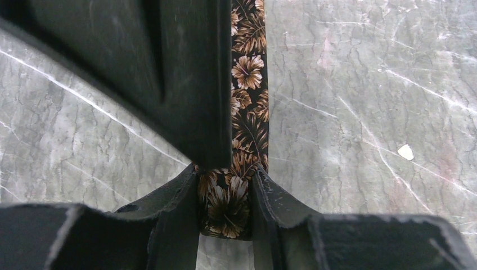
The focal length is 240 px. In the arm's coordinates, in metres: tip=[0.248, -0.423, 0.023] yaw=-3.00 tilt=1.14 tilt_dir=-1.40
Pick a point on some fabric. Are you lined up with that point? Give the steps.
Fabric: pixel (224, 184)
Going straight down, the gripper lands at: (227, 165)
Error right in the picture ≈ 0.000 m
Error up in the picture ≈ -0.012 m
Picture right, in the arm's axes = (cos(yaw), sin(yaw)) = (cos(-3.00), sin(-3.00)) = (-0.990, -0.141)
Picture up, in the arm's axes = (-sin(yaw), cos(yaw)) = (0.141, -0.990)
Move = error right · picture right + error up · picture up = 0.000 · (-0.990, -0.141) + (-0.012) · (0.141, -0.990) = (-0.002, 0.012) m
New position = tip + move = (0.248, -0.423) + (-0.002, 0.012) = (0.246, -0.411) m
Distance to move = √((-0.002)² + 0.012²) = 0.012 m
Lined up (within 0.02 m)? 0.012 < 0.02, so yes
